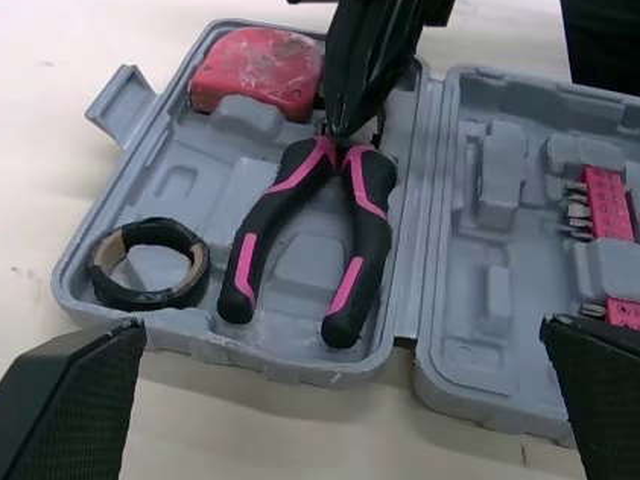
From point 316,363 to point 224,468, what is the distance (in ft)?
0.14

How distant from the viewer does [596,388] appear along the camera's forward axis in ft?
0.28

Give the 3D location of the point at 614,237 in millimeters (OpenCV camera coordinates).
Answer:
(116, -1, 240)

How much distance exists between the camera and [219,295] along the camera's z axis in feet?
0.65

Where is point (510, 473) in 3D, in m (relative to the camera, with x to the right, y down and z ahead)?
(0.059, 0.073, 0.182)

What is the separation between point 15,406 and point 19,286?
0.17m

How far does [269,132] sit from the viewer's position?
0.893ft

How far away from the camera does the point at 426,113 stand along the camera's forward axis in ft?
0.96

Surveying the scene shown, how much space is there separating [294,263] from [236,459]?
0.08m

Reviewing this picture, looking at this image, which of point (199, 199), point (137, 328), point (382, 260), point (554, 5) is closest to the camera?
point (137, 328)

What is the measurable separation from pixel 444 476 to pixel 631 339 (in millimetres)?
114

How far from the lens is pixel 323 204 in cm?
25.1

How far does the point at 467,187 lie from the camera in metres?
0.26

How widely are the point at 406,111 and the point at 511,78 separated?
59mm

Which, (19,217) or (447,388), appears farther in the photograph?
(19,217)

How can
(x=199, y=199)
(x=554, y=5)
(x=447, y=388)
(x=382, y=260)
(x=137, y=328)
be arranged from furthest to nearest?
(x=554, y=5) → (x=199, y=199) → (x=382, y=260) → (x=447, y=388) → (x=137, y=328)

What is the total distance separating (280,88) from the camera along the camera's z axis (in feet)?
0.93

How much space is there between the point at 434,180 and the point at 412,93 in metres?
0.07

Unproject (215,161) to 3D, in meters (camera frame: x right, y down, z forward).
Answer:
(-0.046, -0.033, 0.261)

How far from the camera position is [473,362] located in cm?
19.6

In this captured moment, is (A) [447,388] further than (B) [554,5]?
No

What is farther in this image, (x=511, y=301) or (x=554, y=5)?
(x=554, y=5)

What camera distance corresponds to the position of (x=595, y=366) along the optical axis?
8.7cm
